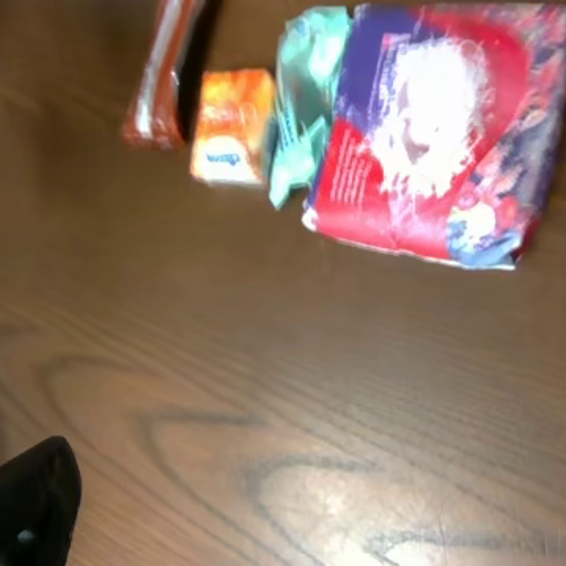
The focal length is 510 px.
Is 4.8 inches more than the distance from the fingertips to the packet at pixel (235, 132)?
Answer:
Nope.
